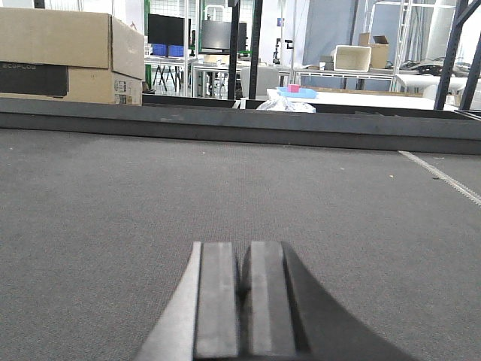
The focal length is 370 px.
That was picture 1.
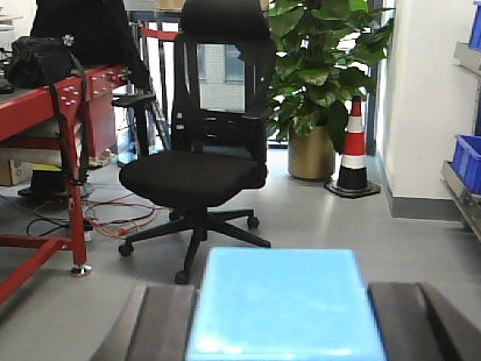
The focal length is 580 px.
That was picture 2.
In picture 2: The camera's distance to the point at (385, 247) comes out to 2415 mm.
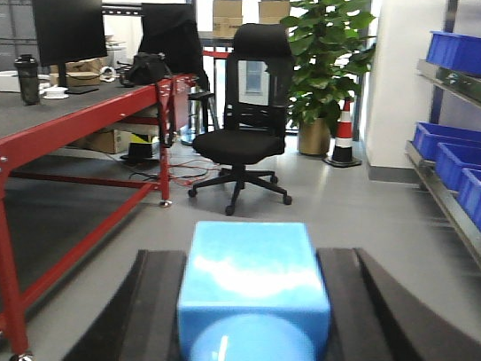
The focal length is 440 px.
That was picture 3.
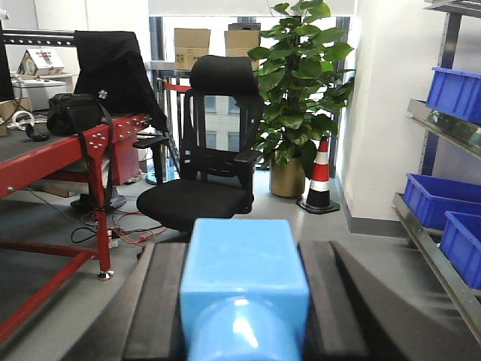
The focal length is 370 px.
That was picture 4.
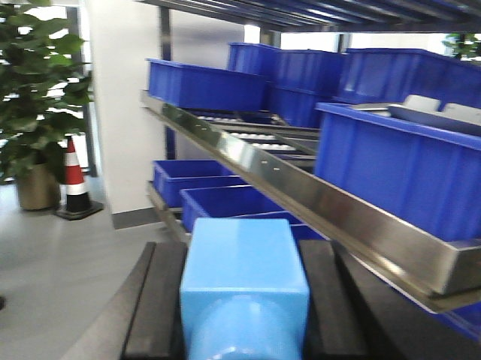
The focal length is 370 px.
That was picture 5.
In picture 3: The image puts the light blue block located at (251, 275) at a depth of 91 mm.
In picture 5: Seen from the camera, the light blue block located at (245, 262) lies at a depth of 97 mm.
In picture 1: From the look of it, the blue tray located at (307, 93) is 2074 mm from the camera.
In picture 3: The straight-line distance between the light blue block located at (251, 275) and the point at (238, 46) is 2772 mm.
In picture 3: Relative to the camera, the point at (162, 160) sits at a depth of 2586 mm.
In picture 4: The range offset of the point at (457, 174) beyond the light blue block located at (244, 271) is 1959 mm.
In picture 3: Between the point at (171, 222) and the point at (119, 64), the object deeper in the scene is the point at (119, 64).
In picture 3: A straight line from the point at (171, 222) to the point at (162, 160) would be 380 mm long.
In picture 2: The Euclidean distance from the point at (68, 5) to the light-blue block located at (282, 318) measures 2363 mm.
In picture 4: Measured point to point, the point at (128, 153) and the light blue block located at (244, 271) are 2003 mm apart.
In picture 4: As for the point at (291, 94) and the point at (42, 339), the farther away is the point at (291, 94).
